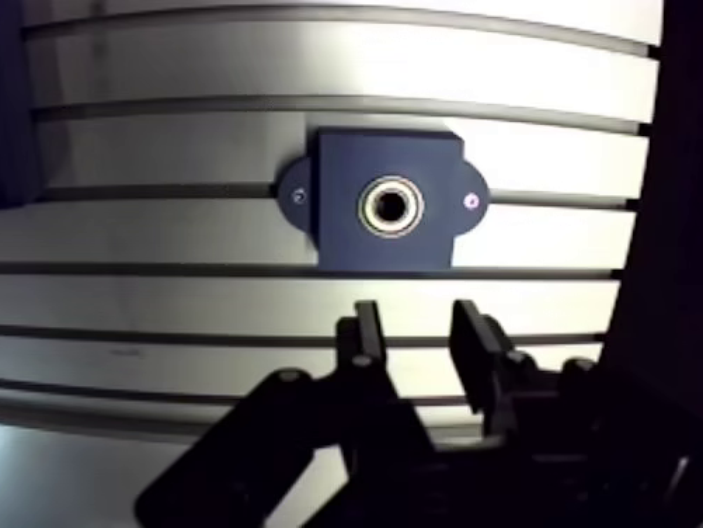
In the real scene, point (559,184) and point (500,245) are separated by 5.2 centimeters, point to point.
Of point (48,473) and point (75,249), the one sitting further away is point (48,473).
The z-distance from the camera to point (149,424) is 36.4 centimeters.
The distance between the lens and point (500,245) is 32.1 centimeters.
